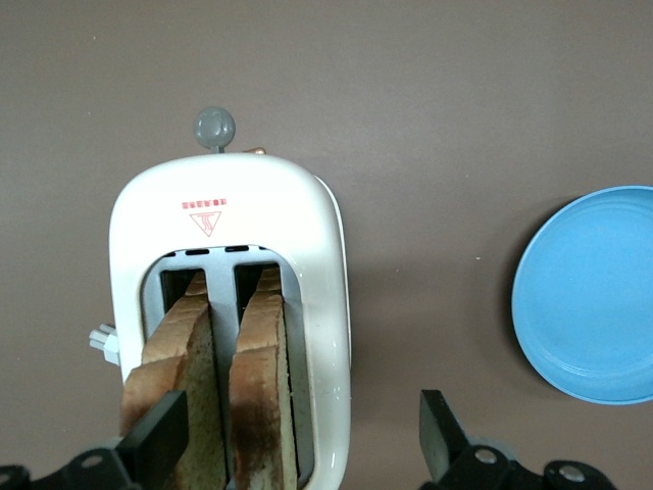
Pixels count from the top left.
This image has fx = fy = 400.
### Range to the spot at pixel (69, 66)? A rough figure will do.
I'd say 358 millimetres.

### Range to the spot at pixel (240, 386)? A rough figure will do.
I'd say 150 millimetres.

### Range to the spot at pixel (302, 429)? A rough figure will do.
I'd say 224 millimetres.

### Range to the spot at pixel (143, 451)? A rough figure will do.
I'd say 116 millimetres.

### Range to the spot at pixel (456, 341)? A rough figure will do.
I'd say 379 millimetres.

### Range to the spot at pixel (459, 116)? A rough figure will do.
I'd say 357 millimetres.

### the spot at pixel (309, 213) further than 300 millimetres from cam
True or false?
False

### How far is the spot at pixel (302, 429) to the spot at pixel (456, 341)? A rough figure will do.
Close to 207 millimetres.

